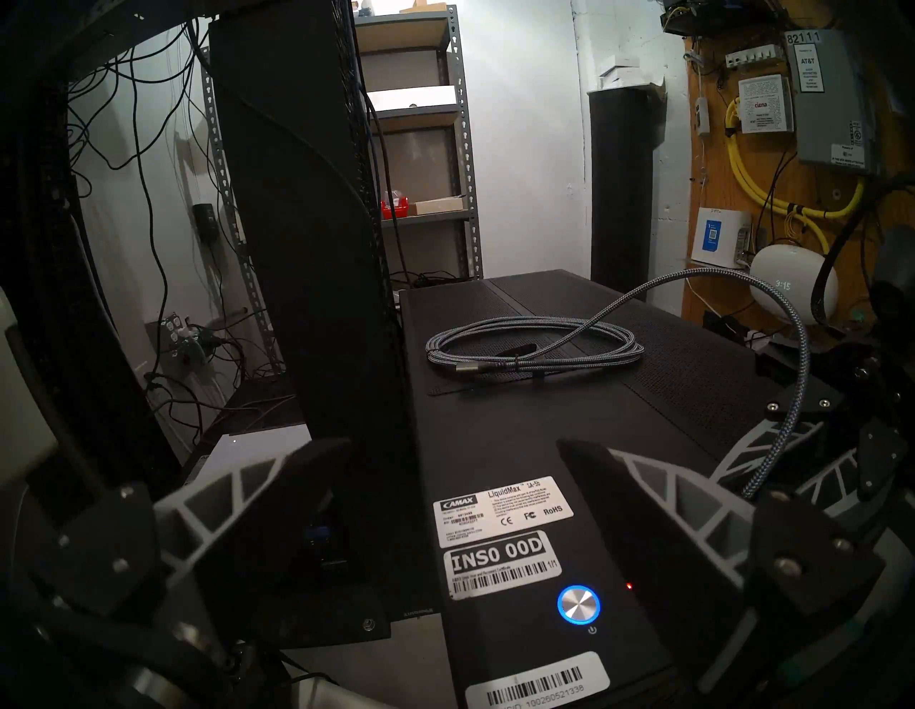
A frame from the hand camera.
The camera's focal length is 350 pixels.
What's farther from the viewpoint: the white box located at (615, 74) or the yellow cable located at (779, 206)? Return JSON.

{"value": "white box"}

